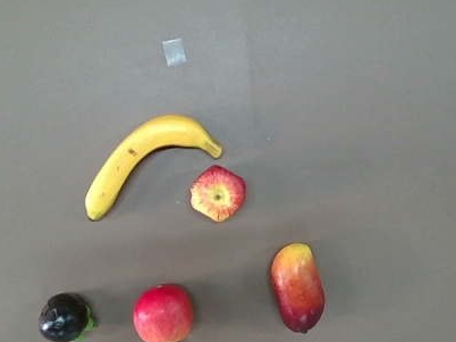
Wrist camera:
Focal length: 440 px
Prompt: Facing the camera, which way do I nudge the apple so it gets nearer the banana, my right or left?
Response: Right

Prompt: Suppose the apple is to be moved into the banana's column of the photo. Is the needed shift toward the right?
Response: No

